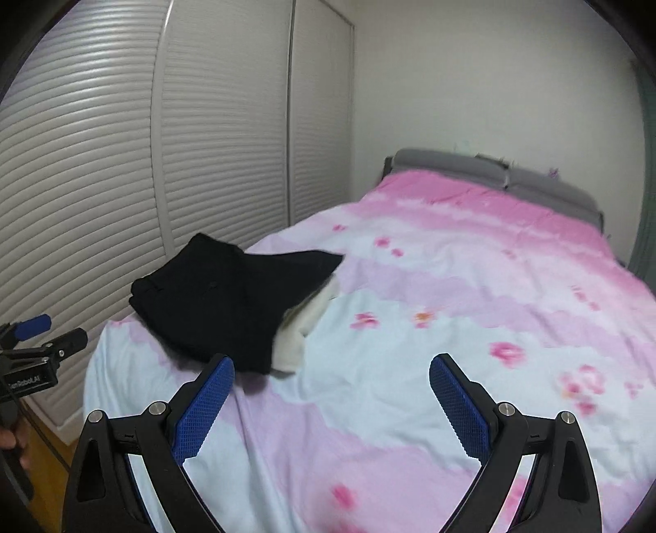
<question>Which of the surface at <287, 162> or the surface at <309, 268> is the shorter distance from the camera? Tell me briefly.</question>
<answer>The surface at <309, 268> sits closer.</answer>
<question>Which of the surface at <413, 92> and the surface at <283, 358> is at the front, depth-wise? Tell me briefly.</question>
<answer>Pretty sure it's the surface at <283, 358>.</answer>
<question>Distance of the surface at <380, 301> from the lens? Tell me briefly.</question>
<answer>That's 44.7 cm.</answer>
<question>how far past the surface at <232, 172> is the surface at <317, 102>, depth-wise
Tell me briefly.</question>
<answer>Depth difference is 36.7 cm.</answer>
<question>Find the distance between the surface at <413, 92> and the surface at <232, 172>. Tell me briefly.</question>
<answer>Somewhere around 165.7 cm.</answer>
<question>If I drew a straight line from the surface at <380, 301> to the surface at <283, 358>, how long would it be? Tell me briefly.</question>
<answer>Looks like 22.0 cm.</answer>
